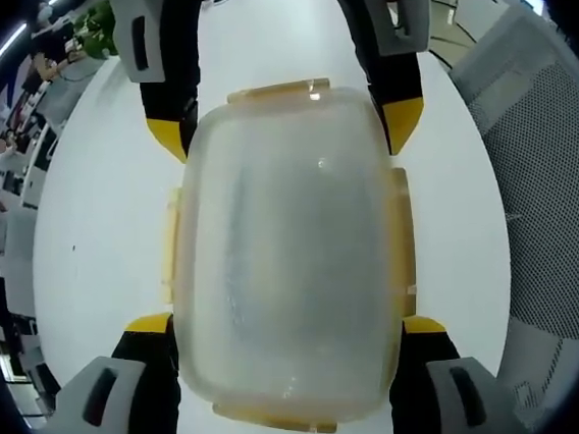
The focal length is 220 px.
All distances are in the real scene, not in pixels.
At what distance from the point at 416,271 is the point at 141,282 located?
0.849 feet

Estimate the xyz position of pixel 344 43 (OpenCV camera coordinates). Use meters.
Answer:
(0.069, -0.226, 0.207)

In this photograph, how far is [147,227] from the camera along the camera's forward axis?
0.20m

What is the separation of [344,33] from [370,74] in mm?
248

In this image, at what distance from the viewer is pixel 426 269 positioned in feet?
0.44

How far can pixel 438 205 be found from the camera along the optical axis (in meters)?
0.14

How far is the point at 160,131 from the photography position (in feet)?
0.32

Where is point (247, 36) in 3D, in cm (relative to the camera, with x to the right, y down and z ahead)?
(-7.1, -29.1, 25.3)

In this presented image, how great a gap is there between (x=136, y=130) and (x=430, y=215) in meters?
0.39

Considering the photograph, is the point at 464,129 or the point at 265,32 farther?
the point at 265,32

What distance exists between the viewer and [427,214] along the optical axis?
0.470ft

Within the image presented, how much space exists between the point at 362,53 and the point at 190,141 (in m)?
0.10

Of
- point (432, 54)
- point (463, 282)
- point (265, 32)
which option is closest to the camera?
point (463, 282)

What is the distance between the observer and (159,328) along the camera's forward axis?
0.07m

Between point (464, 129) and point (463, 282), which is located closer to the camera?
point (463, 282)

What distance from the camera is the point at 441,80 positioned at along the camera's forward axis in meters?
0.17

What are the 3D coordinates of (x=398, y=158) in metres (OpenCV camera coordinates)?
(0.090, -0.049, 0.159)

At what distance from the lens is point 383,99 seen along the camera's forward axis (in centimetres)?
7.8

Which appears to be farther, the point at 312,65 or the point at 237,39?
the point at 237,39

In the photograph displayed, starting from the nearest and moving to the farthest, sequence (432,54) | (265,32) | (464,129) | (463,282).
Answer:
(463,282)
(464,129)
(432,54)
(265,32)

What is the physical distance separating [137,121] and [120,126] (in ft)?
0.20

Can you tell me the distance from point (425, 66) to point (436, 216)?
19.3 centimetres

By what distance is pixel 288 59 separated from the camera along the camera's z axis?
0.703ft
